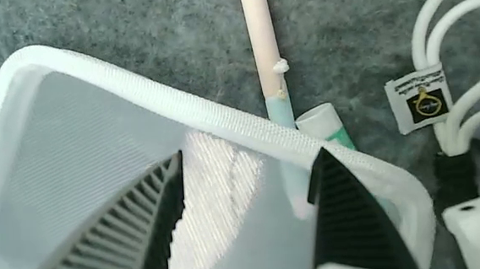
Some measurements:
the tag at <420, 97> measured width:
1 inch.
